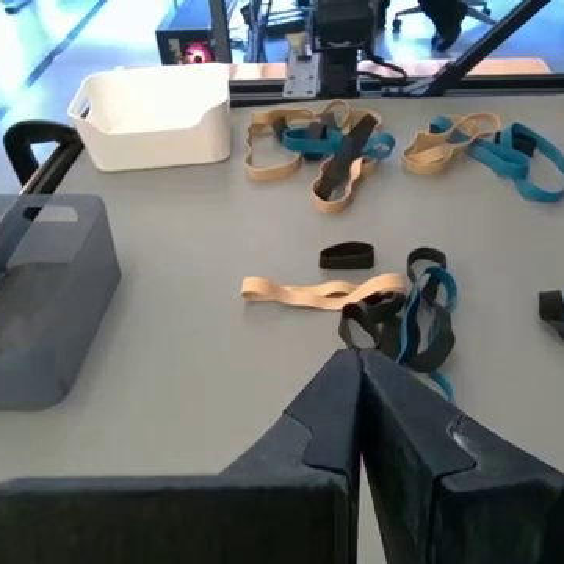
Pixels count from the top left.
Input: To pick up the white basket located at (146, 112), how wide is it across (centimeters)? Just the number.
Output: 18.4
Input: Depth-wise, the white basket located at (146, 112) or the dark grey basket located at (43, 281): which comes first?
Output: dark grey basket
